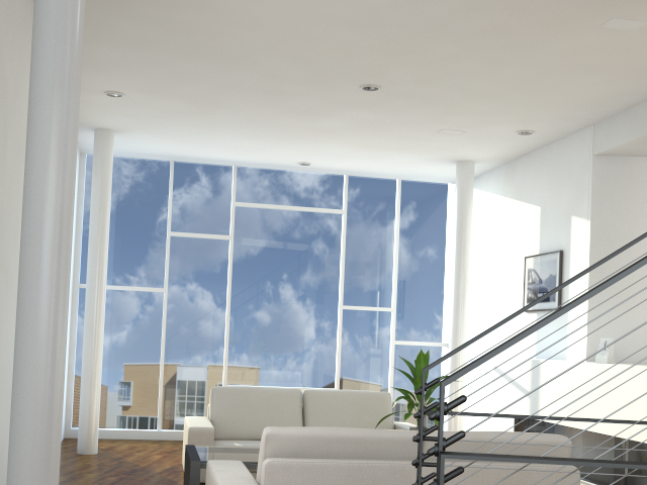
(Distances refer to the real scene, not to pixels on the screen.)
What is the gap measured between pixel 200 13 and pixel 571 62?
1.92 metres

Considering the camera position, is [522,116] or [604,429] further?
[522,116]

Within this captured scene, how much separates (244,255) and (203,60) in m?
3.14

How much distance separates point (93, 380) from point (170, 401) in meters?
1.24

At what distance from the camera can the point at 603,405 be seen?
4.97 m

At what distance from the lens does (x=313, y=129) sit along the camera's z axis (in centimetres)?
645

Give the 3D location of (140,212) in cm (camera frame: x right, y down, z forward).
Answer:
(-158, -25, 774)

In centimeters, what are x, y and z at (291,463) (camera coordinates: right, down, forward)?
(-12, 83, 332)

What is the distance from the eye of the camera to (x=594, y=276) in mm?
5867

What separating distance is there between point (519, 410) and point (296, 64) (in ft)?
9.10

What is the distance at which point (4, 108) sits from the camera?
3.47 meters

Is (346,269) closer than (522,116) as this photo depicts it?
No

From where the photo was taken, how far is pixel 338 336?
7.98 metres

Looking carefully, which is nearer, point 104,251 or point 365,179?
point 104,251

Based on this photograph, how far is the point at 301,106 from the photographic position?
5836 millimetres

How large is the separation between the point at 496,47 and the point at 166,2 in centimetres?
164

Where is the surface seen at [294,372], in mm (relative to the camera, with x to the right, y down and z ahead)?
(-256, 1152, 7885)

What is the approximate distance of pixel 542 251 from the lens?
6566 mm

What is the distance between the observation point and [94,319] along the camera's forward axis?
654cm

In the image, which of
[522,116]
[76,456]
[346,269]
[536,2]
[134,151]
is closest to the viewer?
[536,2]

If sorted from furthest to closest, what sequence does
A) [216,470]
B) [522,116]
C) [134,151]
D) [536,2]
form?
[134,151]
[522,116]
[536,2]
[216,470]

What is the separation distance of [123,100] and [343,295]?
2.95m

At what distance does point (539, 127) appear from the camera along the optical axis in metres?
6.13
